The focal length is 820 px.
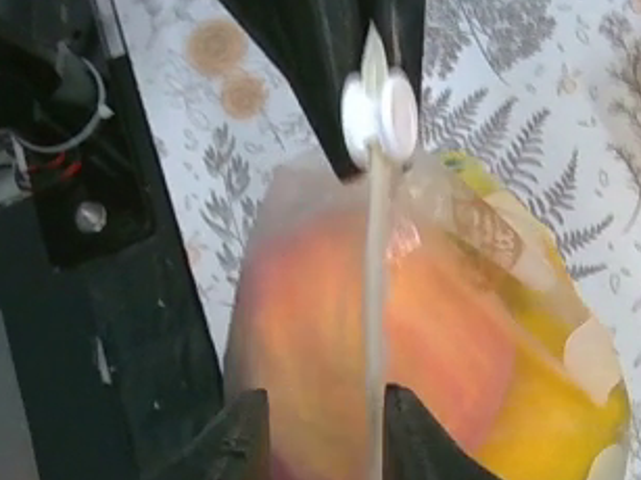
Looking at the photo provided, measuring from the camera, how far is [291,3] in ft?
0.539

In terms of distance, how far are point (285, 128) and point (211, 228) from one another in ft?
0.246

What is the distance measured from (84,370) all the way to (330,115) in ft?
1.226

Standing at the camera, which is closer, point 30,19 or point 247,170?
point 30,19

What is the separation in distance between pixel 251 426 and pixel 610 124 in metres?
0.393

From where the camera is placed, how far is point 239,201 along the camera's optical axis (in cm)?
49.4

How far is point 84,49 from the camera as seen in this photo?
545mm

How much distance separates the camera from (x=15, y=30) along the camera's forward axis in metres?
0.404

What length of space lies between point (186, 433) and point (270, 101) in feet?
0.673

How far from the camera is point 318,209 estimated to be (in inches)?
6.85

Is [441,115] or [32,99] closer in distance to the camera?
[32,99]

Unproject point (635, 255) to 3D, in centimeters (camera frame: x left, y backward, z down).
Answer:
(-16.9, -43.7, 0.9)

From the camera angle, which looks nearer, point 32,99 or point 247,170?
point 32,99

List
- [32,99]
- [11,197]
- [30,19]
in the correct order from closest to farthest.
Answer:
1. [30,19]
2. [32,99]
3. [11,197]

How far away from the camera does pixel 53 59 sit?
1.391 ft

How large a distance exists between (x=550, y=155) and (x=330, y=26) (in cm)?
33.9

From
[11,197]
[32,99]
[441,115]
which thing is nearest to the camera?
[32,99]

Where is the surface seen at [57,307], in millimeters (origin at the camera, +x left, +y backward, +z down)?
(160, -500, 42)

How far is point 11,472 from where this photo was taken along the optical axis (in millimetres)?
476

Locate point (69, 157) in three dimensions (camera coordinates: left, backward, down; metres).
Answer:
(0.155, -0.516, -0.051)

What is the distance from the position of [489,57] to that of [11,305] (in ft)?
1.069

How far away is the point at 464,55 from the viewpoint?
491 millimetres

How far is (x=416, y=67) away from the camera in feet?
0.509
